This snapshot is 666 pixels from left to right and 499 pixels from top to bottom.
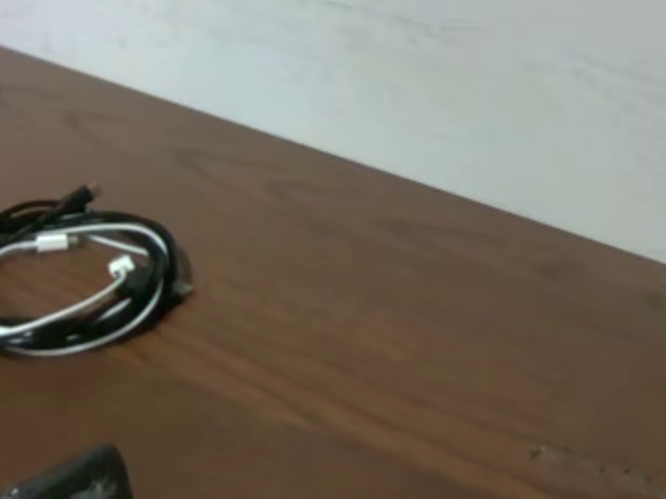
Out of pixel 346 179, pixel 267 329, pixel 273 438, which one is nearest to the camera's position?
pixel 273 438

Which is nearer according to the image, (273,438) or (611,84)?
(273,438)

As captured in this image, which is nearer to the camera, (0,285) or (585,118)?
(0,285)

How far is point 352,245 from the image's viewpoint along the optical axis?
500 millimetres

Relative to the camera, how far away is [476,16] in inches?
21.51

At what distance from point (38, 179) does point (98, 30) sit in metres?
0.246

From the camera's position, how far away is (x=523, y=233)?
0.566 metres

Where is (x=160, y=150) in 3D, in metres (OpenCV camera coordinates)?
(-0.145, -0.085, 0.594)

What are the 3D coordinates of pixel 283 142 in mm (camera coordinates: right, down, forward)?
(-45, -105, 656)

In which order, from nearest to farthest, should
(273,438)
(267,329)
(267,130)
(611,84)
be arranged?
(273,438), (267,329), (611,84), (267,130)

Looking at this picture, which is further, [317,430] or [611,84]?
[611,84]

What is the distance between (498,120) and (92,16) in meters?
0.415

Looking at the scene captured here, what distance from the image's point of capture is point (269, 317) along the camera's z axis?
1.339 feet

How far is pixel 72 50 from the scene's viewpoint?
720 millimetres

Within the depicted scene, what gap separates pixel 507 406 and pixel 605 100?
0.307 metres

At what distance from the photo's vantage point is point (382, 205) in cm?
56.8

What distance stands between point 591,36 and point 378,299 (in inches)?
11.37

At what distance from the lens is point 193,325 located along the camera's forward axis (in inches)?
15.47

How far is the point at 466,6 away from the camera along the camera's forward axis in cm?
54.6

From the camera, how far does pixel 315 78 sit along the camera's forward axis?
0.626m

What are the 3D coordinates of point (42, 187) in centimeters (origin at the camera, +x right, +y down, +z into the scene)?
(-20.4, -4.3, 50.4)

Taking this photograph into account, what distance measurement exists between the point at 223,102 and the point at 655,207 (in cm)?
43.0

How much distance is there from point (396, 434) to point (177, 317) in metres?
0.149
